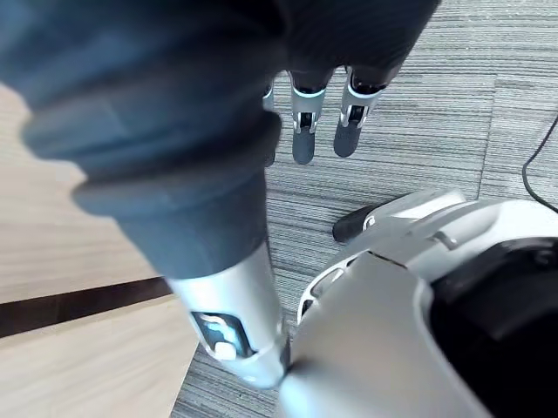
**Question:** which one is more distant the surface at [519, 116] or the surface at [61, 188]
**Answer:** The surface at [519, 116].

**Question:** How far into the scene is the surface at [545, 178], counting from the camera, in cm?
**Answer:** 49.5 centimetres.

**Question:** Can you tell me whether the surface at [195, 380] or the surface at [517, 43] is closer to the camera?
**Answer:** The surface at [517, 43].

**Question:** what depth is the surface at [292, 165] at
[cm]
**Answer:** 65.2 centimetres.

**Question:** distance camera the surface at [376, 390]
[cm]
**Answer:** 8.6 centimetres.

